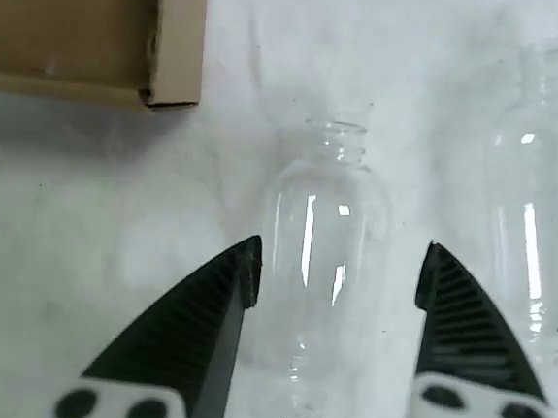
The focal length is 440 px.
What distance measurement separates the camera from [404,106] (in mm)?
152

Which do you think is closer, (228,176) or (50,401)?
(50,401)

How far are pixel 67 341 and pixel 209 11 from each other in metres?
0.140

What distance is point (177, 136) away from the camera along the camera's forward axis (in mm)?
161

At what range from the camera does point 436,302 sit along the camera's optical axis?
0.338ft

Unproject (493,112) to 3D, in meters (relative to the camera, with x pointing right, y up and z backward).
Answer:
(0.074, 0.034, -0.150)

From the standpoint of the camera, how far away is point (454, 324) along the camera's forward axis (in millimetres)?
96

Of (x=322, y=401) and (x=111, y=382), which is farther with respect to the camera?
(x=322, y=401)

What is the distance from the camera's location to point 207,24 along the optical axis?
152 mm

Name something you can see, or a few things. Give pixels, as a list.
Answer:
- cardboard box [176,42]
- clear uncapped bottle [326,197]

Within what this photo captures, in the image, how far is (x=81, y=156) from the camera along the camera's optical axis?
0.545 ft

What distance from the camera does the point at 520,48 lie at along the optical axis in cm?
14.5

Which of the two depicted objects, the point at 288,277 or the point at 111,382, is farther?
the point at 288,277

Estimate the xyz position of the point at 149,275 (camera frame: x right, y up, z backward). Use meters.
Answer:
(-0.050, -0.026, -0.173)

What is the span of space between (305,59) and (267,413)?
5.48 inches

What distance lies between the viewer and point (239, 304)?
12.2 centimetres

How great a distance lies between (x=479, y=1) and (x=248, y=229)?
4.40 inches

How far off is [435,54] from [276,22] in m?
0.055
